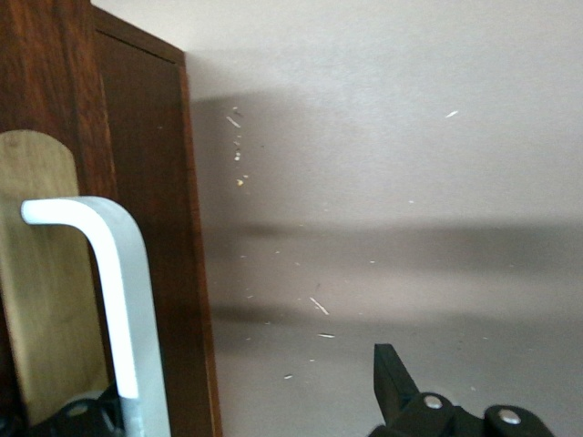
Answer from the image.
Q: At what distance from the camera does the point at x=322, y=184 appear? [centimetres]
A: 23.5 cm.
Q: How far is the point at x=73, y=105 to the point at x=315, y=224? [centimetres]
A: 15.2 cm.
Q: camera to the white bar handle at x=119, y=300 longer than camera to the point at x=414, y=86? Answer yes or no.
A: No.
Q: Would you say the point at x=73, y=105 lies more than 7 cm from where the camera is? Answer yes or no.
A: Yes.
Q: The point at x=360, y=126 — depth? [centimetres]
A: 22.1 cm.
